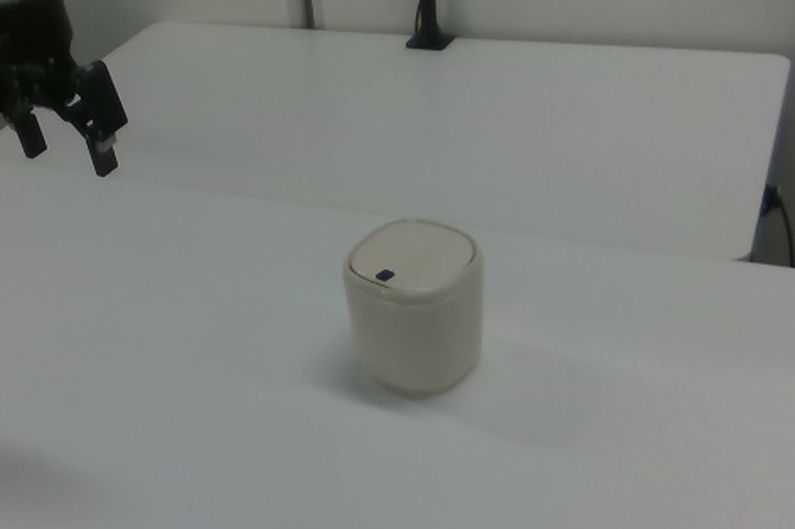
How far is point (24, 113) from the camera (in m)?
0.921
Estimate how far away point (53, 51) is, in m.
0.827
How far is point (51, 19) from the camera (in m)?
0.817
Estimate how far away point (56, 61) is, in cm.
83.2
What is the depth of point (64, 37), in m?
0.835
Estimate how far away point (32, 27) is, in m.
0.809
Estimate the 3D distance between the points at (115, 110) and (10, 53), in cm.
9.4
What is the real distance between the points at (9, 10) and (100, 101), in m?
0.099
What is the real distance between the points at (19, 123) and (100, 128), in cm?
11.6
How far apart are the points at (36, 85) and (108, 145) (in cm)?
7.8
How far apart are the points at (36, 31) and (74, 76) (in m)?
0.046
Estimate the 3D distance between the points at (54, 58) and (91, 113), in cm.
5.3
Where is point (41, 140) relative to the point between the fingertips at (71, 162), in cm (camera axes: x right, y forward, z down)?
-3.3, 2.3, -2.2
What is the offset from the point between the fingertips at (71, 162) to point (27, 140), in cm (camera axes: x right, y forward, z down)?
-4.2, 1.0, -2.1
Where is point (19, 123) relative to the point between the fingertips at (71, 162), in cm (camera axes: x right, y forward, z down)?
-4.7, -0.1, -3.5
